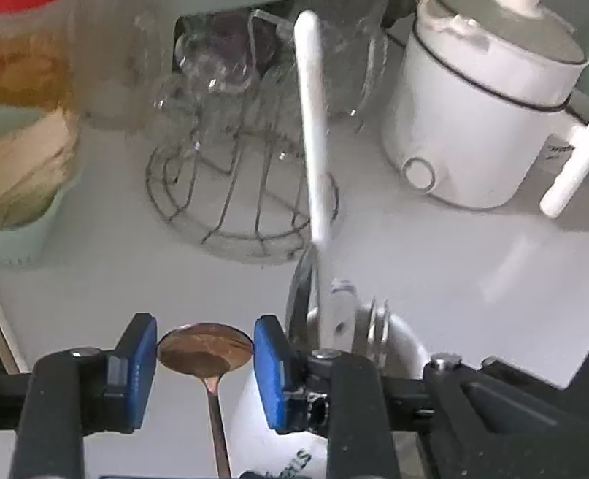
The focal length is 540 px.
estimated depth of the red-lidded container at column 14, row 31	15 inches
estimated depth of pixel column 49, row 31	16 inches
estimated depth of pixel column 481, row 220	21 inches
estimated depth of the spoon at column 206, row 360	6 inches
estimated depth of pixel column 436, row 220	21 inches
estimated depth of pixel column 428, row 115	19 inches
